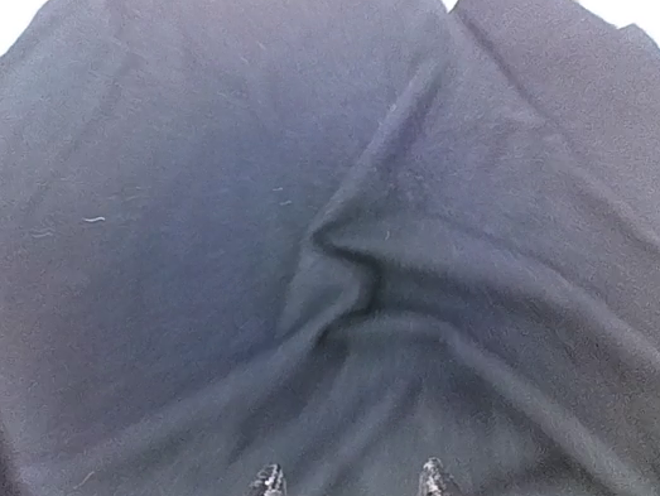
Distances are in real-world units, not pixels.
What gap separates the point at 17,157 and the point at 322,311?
279 millimetres

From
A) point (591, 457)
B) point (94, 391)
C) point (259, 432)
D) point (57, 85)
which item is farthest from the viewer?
point (57, 85)

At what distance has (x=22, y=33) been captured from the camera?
1.129 ft

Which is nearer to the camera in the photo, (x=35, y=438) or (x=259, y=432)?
(x=259, y=432)

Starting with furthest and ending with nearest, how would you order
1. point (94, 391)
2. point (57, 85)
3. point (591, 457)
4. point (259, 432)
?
point (57, 85) > point (94, 391) > point (259, 432) > point (591, 457)

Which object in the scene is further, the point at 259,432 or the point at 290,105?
the point at 290,105

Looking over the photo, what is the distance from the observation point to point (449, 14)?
8.63 inches

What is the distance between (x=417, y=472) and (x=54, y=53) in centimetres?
41.7

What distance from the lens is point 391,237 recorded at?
0.188 metres

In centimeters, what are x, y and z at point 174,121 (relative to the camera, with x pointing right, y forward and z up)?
(-9.3, 24.0, 7.6)

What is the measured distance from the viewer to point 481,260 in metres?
0.177

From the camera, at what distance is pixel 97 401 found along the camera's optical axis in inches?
7.85

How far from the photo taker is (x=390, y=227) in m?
0.189

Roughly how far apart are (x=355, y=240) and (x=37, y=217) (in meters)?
0.220

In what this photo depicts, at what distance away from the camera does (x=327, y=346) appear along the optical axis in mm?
181

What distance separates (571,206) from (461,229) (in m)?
0.054

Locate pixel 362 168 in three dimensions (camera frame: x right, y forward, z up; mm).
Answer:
(15, 200, 37)

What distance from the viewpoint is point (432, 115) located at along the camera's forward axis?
0.201 m

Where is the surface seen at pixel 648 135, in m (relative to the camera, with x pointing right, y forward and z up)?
(0.164, 0.175, 0.060)

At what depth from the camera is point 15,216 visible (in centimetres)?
25.5

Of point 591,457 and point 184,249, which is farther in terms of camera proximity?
point 184,249

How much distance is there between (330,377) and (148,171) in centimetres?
15.6

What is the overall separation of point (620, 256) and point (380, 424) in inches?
5.10
